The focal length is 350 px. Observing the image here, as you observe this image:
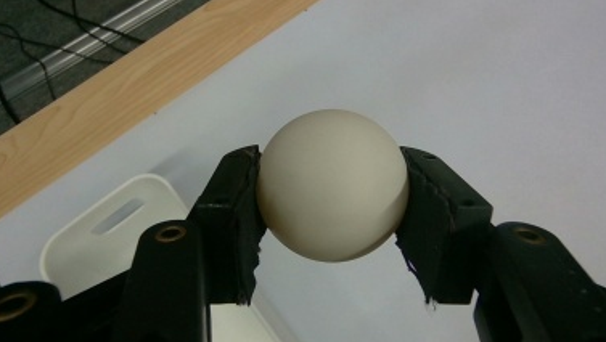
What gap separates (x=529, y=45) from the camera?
1.225 ft

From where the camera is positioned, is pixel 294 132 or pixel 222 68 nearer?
pixel 294 132

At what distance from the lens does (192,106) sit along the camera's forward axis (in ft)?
1.161

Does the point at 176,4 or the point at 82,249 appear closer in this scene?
the point at 82,249

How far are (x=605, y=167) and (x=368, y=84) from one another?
0.238 metres

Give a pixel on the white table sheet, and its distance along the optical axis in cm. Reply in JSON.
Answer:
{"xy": [478, 76], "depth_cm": 36.4}

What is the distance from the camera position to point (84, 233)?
0.806 feet

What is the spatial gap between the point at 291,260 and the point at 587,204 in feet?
0.915

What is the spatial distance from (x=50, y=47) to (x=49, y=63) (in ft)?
0.216

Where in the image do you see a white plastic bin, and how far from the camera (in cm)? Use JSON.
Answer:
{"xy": [108, 232], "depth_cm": 27.0}

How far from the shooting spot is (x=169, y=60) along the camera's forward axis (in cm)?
39.5

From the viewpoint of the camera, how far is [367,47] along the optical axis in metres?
0.373

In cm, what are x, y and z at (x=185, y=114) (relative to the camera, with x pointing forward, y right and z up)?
(35.2, -12.0, 5.7)

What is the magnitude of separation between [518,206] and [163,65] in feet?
1.304

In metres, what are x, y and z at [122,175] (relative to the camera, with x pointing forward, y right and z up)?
(0.334, -0.175, -0.005)

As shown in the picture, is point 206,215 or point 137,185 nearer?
point 206,215

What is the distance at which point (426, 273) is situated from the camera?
0.269 ft

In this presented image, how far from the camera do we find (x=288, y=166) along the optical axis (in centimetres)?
8.8

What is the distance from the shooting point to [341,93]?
0.358 metres
